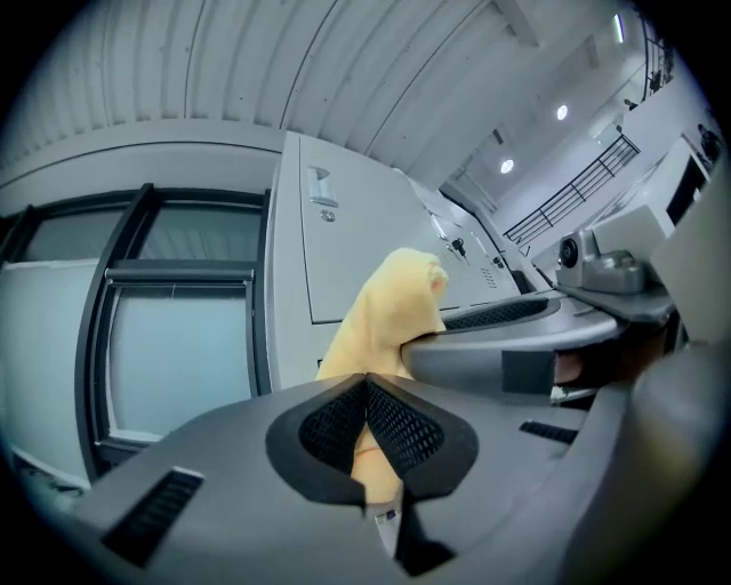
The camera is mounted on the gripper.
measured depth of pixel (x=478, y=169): 149.0in
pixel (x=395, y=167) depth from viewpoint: 60.2in
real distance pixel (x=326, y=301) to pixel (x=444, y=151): 72.7in
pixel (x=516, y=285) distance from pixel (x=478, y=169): 184.1in
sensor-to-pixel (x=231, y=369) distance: 24.7in
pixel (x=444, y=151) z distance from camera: 49.3in
